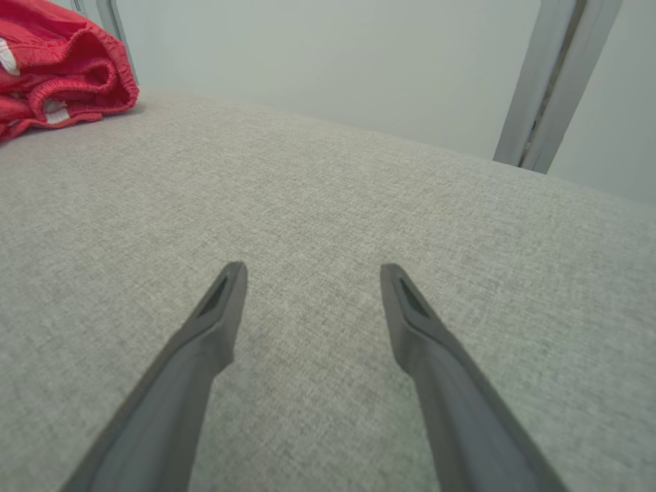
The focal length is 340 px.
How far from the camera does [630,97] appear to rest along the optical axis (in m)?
0.398

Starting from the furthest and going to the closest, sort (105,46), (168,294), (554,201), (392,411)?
(105,46) > (554,201) > (168,294) > (392,411)

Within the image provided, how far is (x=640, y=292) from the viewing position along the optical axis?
133 mm

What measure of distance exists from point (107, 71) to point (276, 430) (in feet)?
1.072

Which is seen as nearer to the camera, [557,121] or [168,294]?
[168,294]

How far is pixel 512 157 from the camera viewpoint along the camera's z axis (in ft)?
1.652

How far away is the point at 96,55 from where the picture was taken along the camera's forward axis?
0.883 ft

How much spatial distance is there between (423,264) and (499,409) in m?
0.080

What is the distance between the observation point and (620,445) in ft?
0.292

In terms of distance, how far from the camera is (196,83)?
77.4cm

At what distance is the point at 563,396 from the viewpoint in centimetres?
9.9

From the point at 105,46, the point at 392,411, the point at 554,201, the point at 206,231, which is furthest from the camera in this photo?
the point at 105,46

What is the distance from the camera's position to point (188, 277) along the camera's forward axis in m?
0.132

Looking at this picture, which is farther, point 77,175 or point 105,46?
point 105,46

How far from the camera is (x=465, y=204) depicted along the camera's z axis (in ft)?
0.595

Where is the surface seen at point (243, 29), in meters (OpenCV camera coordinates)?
(-0.161, -0.416, 0.629)

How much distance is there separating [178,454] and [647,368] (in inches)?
5.26

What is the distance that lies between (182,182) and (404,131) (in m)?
0.455

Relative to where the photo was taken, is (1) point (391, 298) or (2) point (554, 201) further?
(2) point (554, 201)

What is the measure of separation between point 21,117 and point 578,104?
596mm

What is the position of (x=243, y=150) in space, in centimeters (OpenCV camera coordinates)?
(-5.9, -6.7, 23.1)

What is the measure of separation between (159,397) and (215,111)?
0.980 feet

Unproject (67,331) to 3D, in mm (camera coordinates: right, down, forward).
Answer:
(-93, 30, 112)
